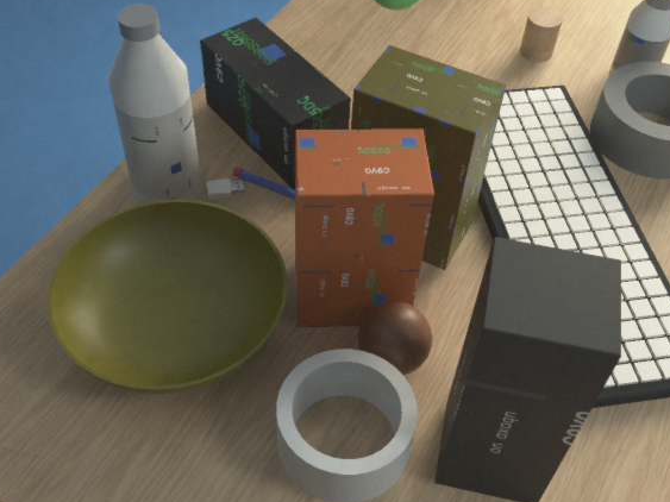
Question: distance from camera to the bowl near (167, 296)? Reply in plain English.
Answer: The estimated depth of the bowl near (167, 296) from the camera is 680 mm.

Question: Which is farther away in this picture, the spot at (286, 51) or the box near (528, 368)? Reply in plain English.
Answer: Of the spot at (286, 51) and the box near (528, 368), the one sitting further away is the spot at (286, 51).

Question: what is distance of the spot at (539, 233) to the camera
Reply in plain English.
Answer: From the lens, the spot at (539, 233) is about 722 mm away.

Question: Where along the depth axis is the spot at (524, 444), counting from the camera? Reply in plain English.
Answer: From the viewpoint of this photo, the spot at (524, 444) is 520 mm away.

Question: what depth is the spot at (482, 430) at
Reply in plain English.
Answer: Looking through the camera, the spot at (482, 430) is about 518 mm away.

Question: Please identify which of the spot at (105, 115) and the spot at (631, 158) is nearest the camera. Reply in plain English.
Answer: In the comparison between the spot at (105, 115) and the spot at (631, 158), the closer to the camera is the spot at (631, 158).

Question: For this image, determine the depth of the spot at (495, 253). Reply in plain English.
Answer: Relative to the camera, the spot at (495, 253) sits at a depth of 472 mm.

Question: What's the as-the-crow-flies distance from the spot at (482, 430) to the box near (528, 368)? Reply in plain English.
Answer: The estimated distance from the box near (528, 368) to the spot at (482, 430) is 79 mm.

